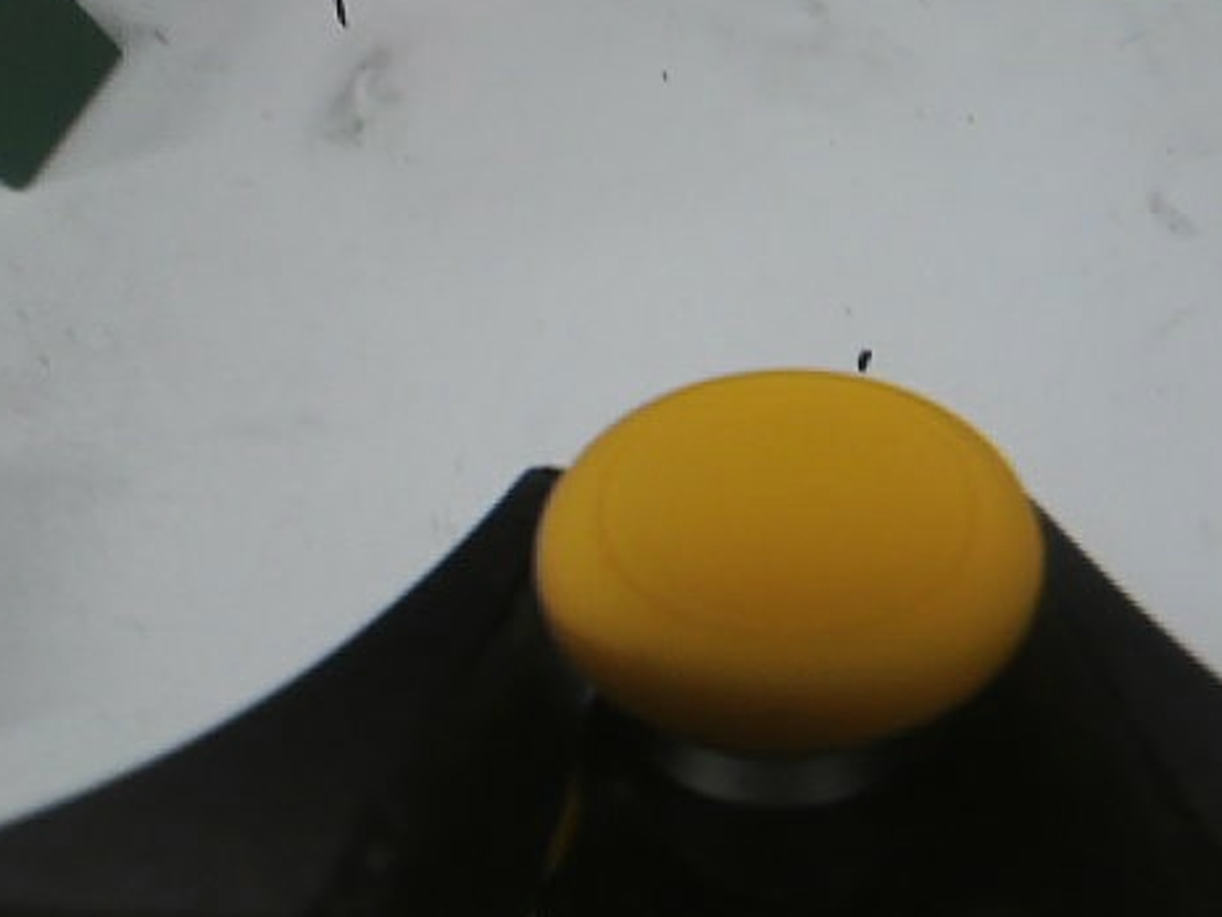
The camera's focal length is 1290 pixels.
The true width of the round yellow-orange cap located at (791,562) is 38 mm.
